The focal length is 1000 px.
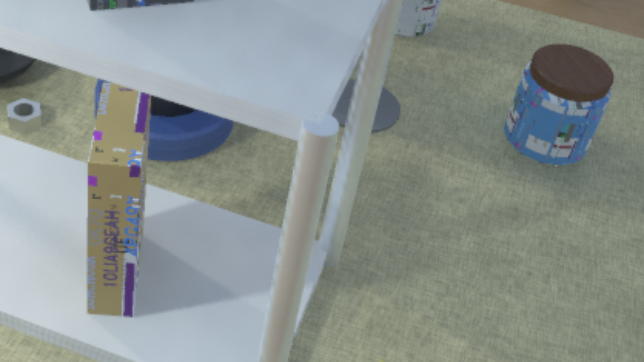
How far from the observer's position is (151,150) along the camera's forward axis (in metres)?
0.955

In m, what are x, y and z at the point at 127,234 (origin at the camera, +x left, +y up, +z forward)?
(0.145, -0.040, 0.738)

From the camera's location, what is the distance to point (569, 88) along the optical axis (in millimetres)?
993

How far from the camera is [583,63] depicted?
1.027 metres

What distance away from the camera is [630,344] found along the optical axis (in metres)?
0.896

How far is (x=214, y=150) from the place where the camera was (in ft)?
3.261

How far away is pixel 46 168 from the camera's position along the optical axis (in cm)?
91.2

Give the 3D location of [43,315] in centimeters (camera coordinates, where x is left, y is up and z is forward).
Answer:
(22.3, -10.8, 79.0)

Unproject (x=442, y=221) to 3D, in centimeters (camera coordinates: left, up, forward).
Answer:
(-11.5, -3.8, 97.2)

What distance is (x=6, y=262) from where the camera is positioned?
82.3cm

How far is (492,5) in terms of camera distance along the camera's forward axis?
1.278 metres

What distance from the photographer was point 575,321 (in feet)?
2.970
